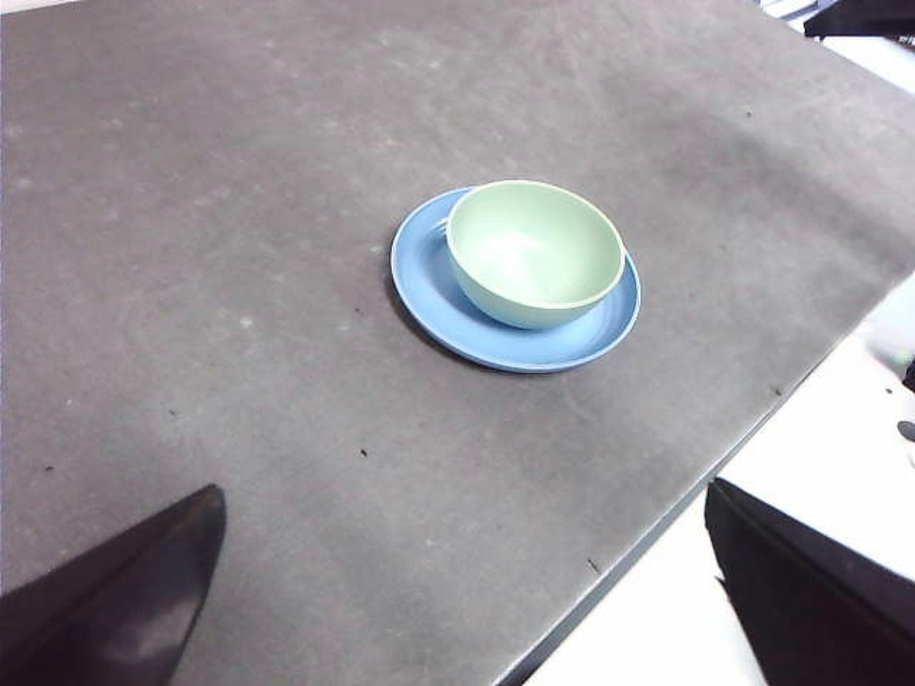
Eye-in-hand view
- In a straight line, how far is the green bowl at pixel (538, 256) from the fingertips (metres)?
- roughly 0.438 m
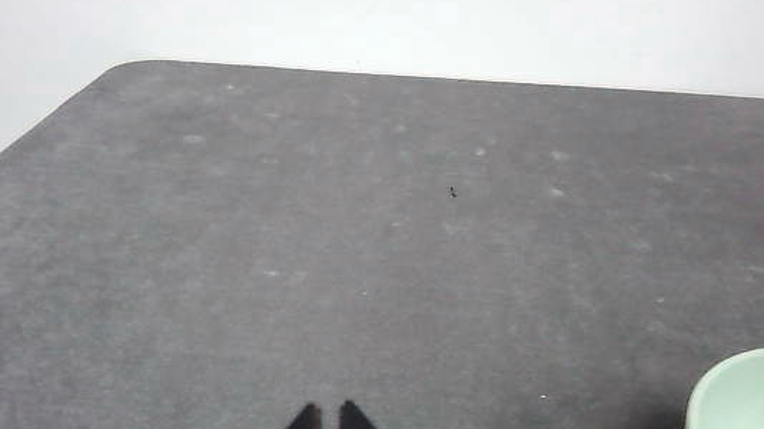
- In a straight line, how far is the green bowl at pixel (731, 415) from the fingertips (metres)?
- roughly 0.192 m
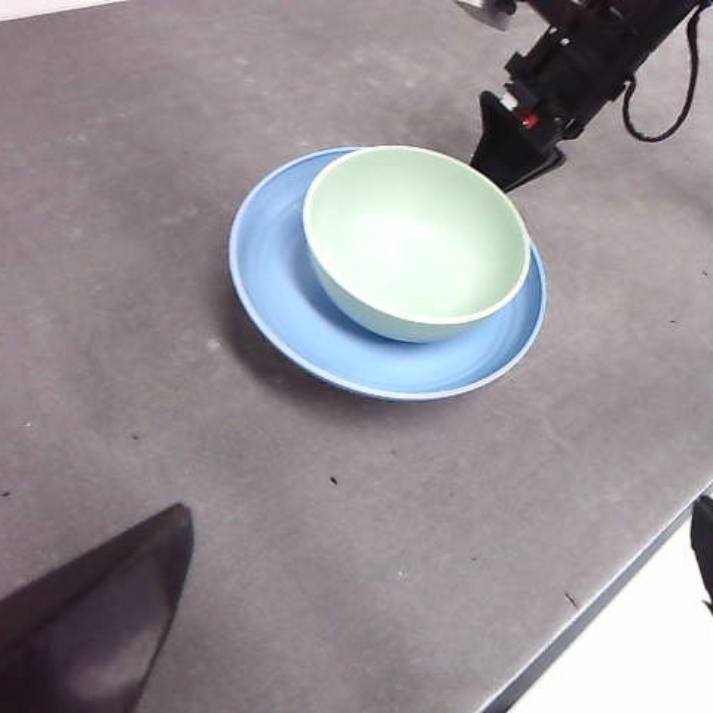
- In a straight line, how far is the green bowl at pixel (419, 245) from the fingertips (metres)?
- roughly 0.384 m
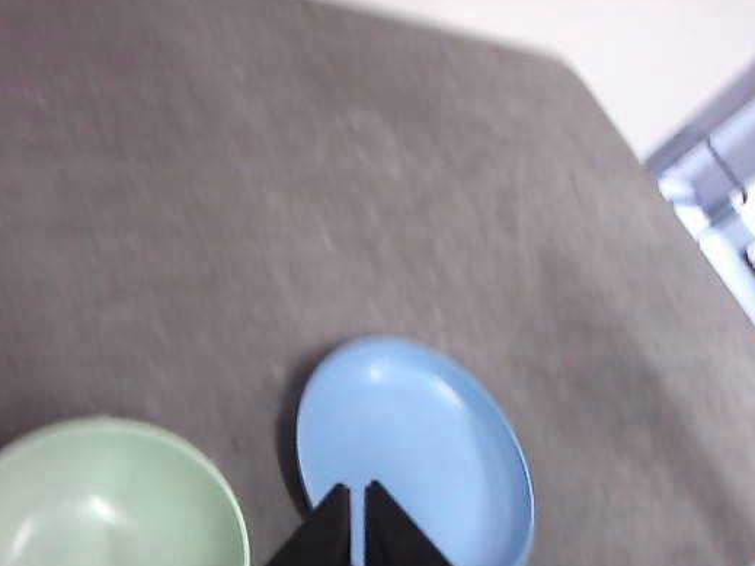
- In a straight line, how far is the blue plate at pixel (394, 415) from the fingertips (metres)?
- roughly 0.383 m
